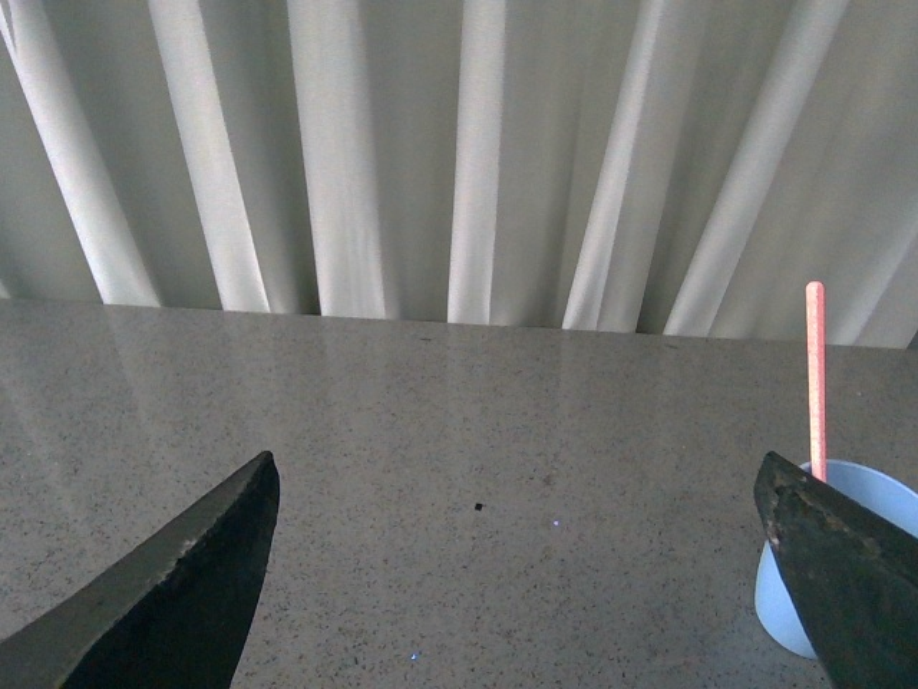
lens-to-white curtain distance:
0.57 m
